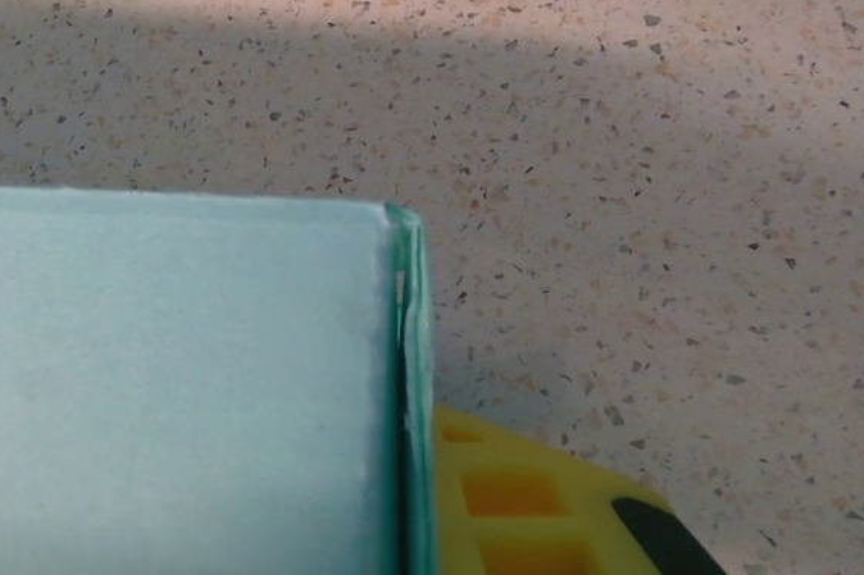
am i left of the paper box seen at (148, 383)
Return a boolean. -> False
